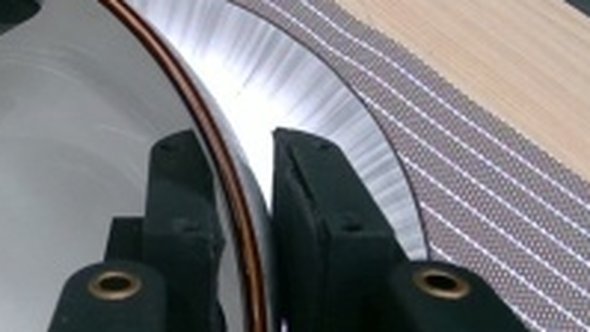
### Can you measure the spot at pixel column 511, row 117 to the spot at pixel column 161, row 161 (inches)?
9.4

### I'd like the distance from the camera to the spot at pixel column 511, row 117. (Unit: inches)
11.6

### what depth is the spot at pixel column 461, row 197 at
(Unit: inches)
10.3

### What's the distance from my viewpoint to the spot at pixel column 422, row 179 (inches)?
10.2

